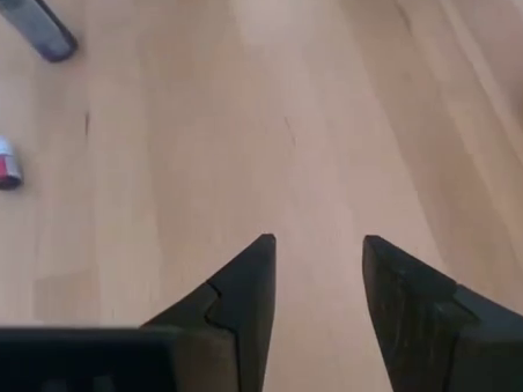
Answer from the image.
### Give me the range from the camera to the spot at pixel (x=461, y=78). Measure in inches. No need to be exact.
11in.

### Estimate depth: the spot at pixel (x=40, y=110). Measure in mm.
Roughly 343mm from the viewpoint.

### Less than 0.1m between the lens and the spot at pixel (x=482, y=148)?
no

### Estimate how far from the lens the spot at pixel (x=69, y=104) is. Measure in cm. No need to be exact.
Approximately 34cm.

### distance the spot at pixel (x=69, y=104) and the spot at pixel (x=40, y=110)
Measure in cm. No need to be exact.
roughly 3cm

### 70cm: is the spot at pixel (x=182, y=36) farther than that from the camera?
no

